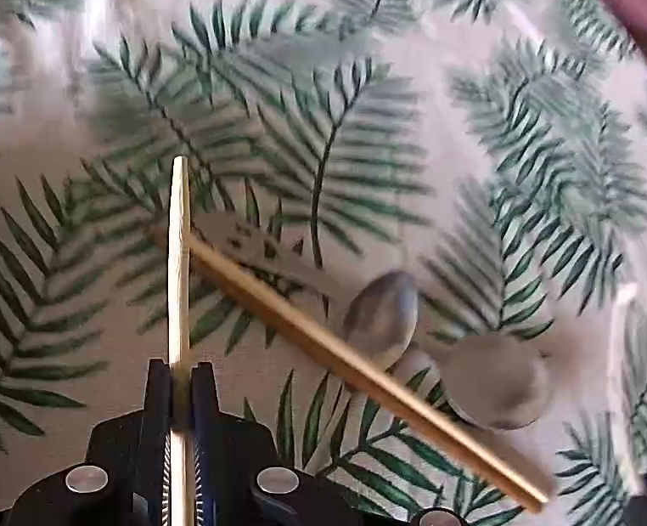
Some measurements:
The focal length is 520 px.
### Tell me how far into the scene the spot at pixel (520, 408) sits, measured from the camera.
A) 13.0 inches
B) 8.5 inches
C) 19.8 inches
B

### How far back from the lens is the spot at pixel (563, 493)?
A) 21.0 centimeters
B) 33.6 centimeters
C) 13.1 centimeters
A

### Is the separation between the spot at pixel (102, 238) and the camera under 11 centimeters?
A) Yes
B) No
B

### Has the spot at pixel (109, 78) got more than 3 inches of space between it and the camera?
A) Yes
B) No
A

